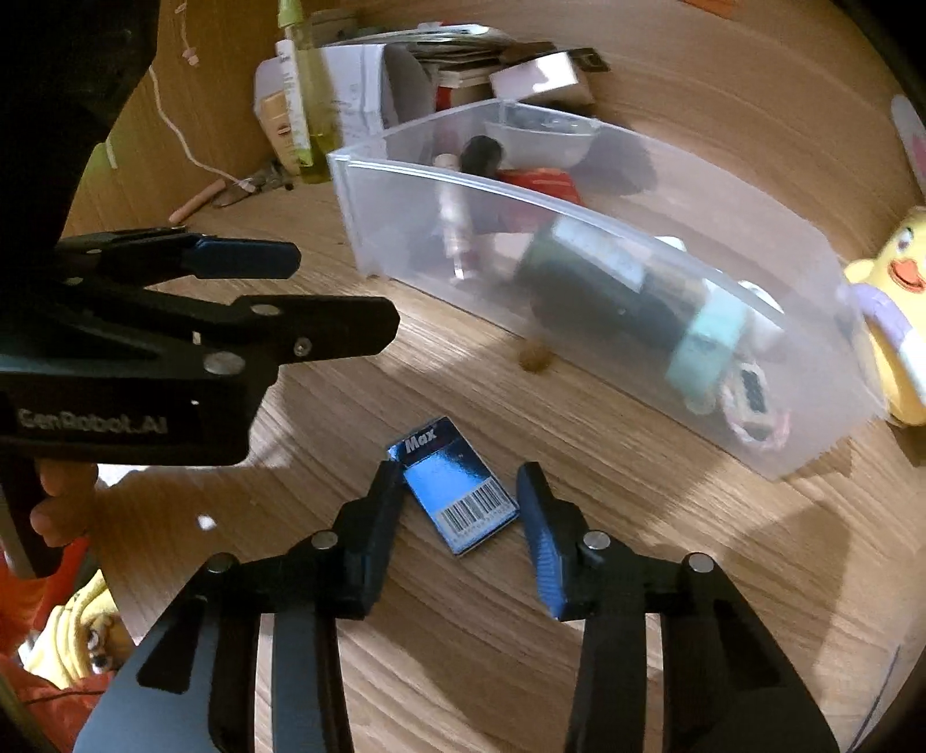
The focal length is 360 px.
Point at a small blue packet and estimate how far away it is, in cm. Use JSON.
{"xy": [464, 500], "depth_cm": 11.9}
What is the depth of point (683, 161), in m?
0.16
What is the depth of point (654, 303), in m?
0.10
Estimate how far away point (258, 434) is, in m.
0.14
